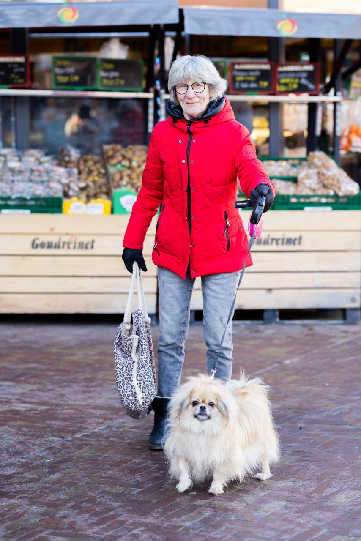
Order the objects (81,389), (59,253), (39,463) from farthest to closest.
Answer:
(59,253) → (81,389) → (39,463)

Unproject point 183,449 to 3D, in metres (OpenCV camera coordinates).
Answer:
(0.01, 0.88, 7.14)

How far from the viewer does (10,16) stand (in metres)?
14.3

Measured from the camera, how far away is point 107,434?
9.20 m

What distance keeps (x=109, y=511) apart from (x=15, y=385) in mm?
4676

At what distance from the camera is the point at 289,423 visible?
9516 millimetres

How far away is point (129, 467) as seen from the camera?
8086mm

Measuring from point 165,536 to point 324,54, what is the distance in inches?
590

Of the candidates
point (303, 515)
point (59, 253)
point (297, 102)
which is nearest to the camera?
point (303, 515)

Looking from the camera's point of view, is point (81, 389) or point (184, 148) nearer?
point (184, 148)

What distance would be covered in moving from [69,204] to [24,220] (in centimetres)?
51

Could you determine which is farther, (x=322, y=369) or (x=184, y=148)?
(x=322, y=369)

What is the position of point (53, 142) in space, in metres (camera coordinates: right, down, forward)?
(-1.69, -1.70, 19.42)

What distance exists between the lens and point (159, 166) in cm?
832

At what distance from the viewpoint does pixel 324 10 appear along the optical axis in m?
18.5

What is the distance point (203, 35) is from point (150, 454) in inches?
456

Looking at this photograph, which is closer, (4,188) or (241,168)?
(241,168)

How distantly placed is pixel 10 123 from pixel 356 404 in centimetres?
966

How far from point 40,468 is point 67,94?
924 cm

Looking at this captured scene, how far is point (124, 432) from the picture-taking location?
9305 millimetres

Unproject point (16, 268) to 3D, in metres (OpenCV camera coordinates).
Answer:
(-1.78, -0.03, 15.75)

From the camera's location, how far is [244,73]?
57.9 feet

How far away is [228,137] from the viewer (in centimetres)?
787
